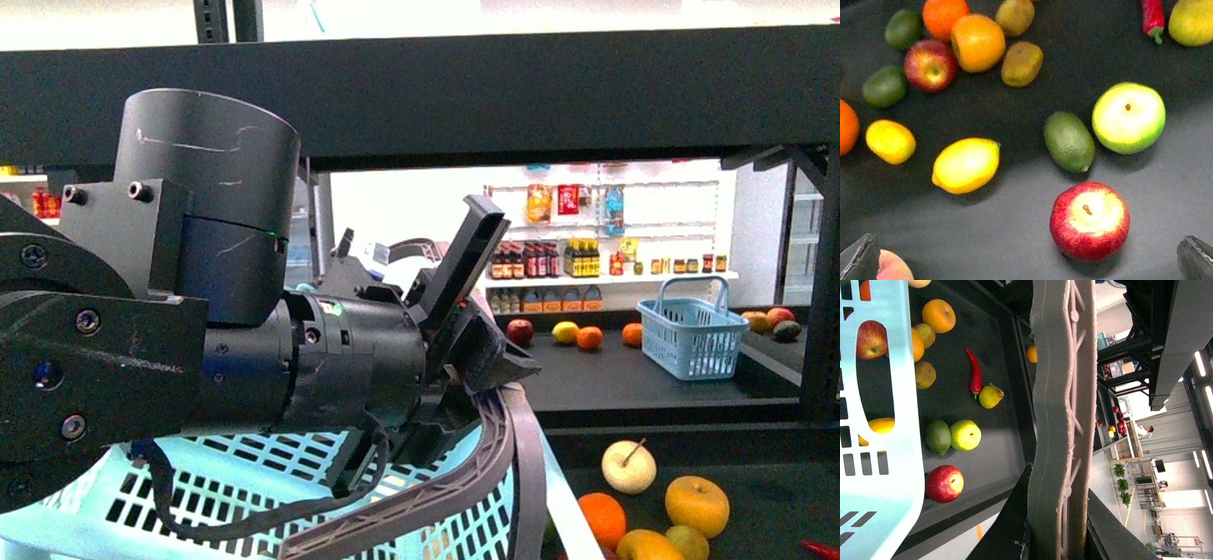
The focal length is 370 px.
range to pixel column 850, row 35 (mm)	732
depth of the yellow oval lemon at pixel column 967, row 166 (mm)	444
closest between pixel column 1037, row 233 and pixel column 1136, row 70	pixel column 1037, row 233
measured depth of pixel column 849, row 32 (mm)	739
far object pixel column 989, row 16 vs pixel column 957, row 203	pixel column 989, row 16
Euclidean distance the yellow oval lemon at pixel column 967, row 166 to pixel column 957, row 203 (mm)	64
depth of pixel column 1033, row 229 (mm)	440
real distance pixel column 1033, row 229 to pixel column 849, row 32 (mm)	581
